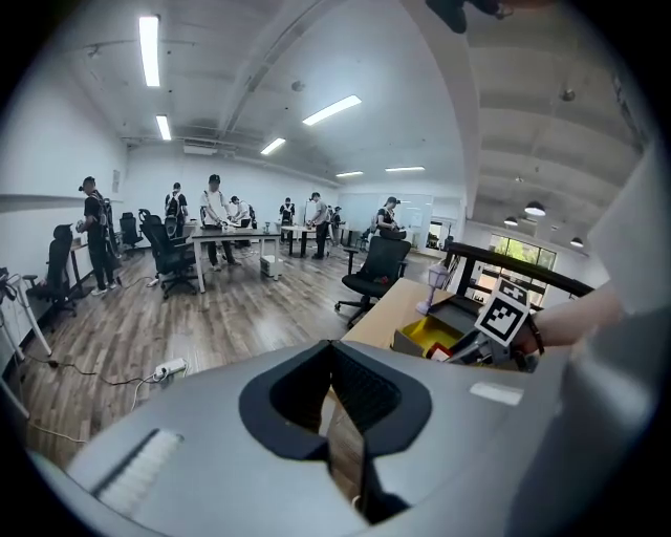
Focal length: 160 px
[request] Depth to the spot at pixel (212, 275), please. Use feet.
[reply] 7.8
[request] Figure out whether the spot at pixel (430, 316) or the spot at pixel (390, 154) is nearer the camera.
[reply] spot at pixel (430, 316)
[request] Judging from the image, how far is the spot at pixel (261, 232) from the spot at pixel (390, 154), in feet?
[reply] 17.4
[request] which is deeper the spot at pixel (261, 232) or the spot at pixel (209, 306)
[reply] spot at pixel (261, 232)
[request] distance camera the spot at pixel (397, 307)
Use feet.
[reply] 1.8
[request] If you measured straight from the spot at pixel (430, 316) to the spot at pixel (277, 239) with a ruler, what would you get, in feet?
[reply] 7.6
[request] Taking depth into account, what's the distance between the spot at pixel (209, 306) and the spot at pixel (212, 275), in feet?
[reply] 3.6
